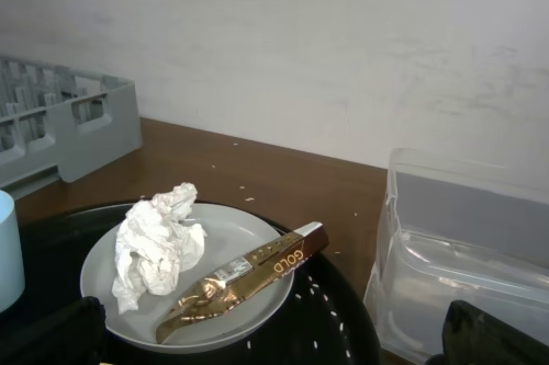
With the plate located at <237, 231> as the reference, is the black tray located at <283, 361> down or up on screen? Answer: Down.
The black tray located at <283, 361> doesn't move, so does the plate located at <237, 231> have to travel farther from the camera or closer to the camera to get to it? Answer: Closer.
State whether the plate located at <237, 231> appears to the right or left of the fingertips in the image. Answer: Left.
